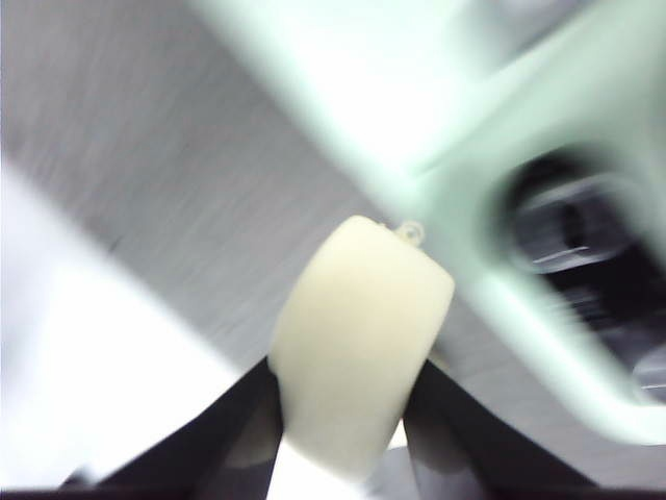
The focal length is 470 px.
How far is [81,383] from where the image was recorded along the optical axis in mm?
295

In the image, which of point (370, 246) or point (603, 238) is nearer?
point (370, 246)

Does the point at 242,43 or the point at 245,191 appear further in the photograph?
the point at 245,191

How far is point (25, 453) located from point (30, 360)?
7.1 cm

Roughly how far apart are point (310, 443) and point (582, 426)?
0.783 ft

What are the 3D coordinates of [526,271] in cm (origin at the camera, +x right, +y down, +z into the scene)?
(7.7, 1.0, 19.7)

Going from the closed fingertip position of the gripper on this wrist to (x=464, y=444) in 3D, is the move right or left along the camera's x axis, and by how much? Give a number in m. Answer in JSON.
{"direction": "right", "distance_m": 0.019}

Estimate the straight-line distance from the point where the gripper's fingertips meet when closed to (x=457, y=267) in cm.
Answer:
9.7

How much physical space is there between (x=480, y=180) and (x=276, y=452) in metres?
0.132

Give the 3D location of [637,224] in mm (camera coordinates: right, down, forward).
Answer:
(120, -10, 191)

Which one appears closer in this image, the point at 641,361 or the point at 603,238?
the point at 603,238

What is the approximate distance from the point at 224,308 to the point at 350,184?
0.104 m

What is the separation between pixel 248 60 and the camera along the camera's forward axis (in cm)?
23.8

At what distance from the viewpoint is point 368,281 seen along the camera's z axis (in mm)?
101

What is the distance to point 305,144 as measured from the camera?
247 millimetres

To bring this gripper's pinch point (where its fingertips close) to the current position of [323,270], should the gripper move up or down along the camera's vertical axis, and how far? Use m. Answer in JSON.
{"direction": "up", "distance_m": 0.025}

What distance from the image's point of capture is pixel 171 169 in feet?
0.841

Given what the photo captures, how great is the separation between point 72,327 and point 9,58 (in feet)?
0.504

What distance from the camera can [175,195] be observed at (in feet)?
0.854

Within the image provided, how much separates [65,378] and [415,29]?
0.933 feet

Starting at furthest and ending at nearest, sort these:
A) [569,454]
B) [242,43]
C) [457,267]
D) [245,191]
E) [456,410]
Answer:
[569,454] → [245,191] → [242,43] → [457,267] → [456,410]

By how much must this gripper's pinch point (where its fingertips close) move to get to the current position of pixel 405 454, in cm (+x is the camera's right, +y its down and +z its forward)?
(3.8, 9.8, 16.7)

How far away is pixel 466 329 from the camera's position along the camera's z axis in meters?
0.268

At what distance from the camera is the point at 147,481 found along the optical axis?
6.8 centimetres

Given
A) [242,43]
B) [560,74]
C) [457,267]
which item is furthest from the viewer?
[242,43]

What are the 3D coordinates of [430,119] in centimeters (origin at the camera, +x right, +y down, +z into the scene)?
(3.7, -5.4, 19.7)

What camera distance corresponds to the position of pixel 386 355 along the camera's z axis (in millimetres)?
96
